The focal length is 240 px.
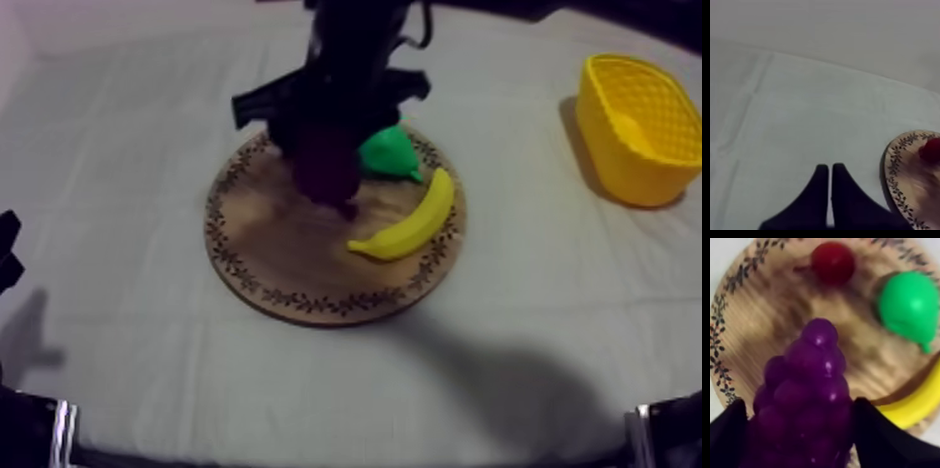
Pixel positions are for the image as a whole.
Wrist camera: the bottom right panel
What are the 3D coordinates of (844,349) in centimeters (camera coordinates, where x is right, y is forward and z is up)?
(2.2, 26.2, 0.4)

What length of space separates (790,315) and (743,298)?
0.057m

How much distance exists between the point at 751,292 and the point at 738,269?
0.102 ft

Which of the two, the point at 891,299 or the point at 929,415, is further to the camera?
the point at 929,415

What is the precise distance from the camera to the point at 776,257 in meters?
0.247

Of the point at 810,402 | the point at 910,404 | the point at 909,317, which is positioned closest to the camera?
the point at 810,402

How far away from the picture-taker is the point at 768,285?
254 mm

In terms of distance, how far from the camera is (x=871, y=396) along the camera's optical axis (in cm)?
26.7

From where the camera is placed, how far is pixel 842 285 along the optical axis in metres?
0.255

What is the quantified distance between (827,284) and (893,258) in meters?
0.083

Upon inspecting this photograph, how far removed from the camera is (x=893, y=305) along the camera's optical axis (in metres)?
0.209

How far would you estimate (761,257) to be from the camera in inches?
9.70

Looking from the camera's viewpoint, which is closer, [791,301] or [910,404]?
[910,404]

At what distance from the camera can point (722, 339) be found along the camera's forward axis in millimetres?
259

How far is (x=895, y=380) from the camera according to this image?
263 millimetres

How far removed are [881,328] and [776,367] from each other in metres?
0.168

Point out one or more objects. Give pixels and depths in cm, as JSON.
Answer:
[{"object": "small red fruit", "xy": [833, 263], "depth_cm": 21.5}, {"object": "round wooden board", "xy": [756, 318], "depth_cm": 25.9}]

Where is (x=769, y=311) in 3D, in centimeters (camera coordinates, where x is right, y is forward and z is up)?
(-6.2, 25.9, 4.6)
